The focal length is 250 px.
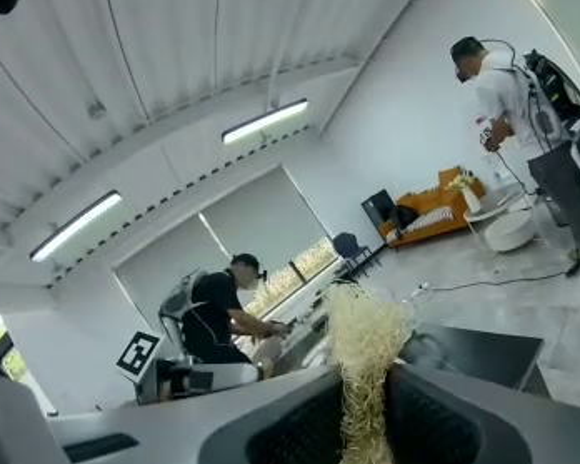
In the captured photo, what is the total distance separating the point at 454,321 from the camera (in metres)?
1.42

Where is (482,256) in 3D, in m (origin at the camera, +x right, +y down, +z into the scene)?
(1.713, 0.212, 1.823)

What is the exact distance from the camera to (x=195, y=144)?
3355 millimetres

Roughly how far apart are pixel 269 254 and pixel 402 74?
11.660 ft

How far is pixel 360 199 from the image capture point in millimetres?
4932

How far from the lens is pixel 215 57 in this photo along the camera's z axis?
7.070ft

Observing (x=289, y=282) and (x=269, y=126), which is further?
(x=289, y=282)

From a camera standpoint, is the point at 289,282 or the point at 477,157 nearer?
the point at 477,157

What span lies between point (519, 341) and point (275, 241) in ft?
14.72

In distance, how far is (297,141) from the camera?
191.68 inches

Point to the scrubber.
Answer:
(364, 389)

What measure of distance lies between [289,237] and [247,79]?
276.3cm

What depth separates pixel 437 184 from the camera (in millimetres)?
3133

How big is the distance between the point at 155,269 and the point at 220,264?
3.586 ft

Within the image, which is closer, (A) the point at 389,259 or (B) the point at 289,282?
(A) the point at 389,259

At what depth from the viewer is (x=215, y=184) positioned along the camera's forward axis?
176.80 inches

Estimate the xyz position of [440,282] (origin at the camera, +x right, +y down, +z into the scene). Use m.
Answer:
(1.371, 0.477, 2.012)

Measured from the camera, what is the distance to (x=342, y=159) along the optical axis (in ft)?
15.87
